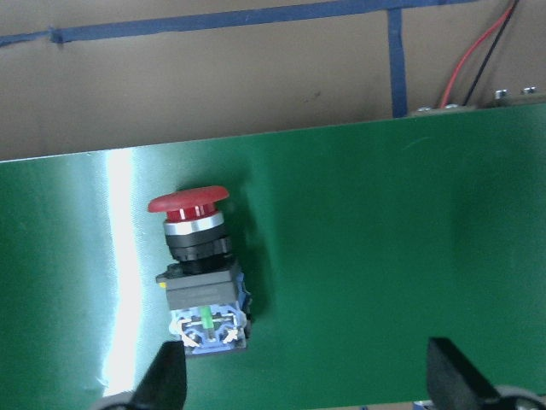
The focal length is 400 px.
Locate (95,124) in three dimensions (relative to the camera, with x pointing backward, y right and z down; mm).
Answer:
(-283, -128, -58)

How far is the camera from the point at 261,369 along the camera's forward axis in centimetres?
21.5

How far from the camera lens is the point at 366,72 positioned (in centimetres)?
27.2

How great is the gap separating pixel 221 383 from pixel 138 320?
0.187ft

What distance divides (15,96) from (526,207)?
337 millimetres

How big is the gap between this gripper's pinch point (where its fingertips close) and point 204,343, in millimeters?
57

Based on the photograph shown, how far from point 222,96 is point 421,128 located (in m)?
0.139

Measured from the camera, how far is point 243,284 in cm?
20.2

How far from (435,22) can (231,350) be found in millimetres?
245

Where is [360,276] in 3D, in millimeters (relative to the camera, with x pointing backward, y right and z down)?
(-212, 46, 38)

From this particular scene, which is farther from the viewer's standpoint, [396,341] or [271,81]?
[271,81]

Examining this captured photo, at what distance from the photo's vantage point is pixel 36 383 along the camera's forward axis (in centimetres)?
22.2

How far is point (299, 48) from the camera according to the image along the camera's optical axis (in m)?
0.273

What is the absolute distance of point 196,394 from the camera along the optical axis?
0.217 metres

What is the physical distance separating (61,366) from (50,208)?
8.8 centimetres

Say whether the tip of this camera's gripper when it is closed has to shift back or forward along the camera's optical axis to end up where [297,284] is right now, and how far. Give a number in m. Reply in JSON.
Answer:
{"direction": "forward", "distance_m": 0.053}

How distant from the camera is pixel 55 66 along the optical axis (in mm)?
282

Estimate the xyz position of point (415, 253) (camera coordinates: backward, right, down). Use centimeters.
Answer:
(-21.0, 7.4, 2.5)

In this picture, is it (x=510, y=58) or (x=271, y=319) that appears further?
(x=510, y=58)

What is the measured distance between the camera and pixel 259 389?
0.216 meters

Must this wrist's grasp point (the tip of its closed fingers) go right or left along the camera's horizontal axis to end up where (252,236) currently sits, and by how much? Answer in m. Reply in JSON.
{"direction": "left", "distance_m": 0.023}

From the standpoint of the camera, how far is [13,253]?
0.720 feet

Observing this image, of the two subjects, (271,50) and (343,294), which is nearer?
(343,294)

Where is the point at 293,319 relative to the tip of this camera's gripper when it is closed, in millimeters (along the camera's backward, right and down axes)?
(-54, -2, 4)

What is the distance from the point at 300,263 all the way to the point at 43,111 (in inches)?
8.55
